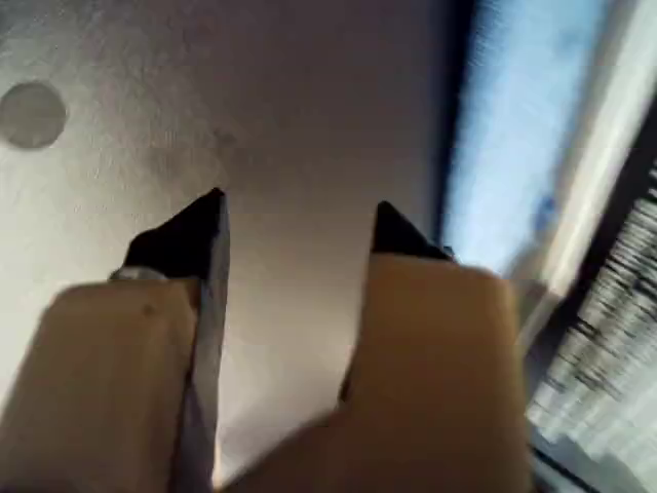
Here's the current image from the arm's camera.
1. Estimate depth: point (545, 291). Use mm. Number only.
738
